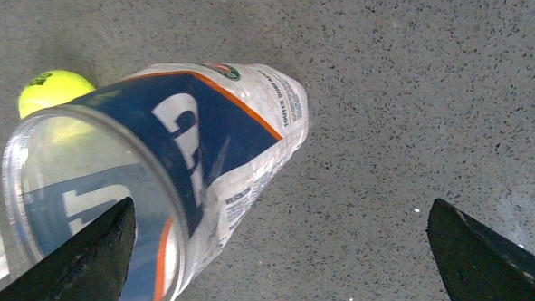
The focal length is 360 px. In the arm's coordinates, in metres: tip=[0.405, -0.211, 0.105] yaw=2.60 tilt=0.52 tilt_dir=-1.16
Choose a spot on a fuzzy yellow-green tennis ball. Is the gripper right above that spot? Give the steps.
Fuzzy yellow-green tennis ball: pixel (55, 87)
Where the gripper would land: (362, 116)
Gap right in the image ≈ -0.249 m
Gap up in the image ≈ 0.010 m
Image right, in the arm's axes = (cos(yaw), sin(yaw)) = (cos(2.60), sin(2.60)) = (-0.857, 0.516)
Image up, in the arm's axes = (-sin(yaw), cos(yaw)) = (-0.516, -0.857)
Move = gap right × image right + gap up × image up = -0.249 × (-0.857, 0.516) + 0.010 × (-0.516, -0.857) = (0.208, -0.137) m
New position = tip + move = (0.405, -0.211) + (0.208, -0.137) = (0.613, -0.348) m
Distance to move = √(0.208² + (-0.137)²) = 0.249 m
Lined up (within 0.02 m)? 0.249 ≥ 0.02, so no
